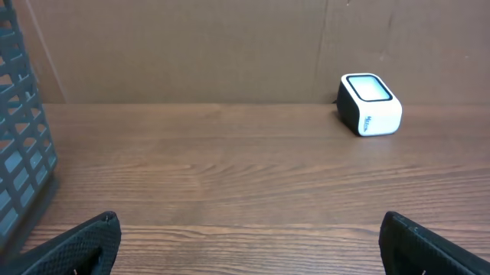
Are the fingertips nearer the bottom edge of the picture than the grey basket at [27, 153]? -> Yes.
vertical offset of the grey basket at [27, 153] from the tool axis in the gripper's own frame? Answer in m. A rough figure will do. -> Down: 0.07 metres.
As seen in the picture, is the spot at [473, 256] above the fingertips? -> No.
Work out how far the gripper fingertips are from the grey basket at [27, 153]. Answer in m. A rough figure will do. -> Approximately 0.31 metres.
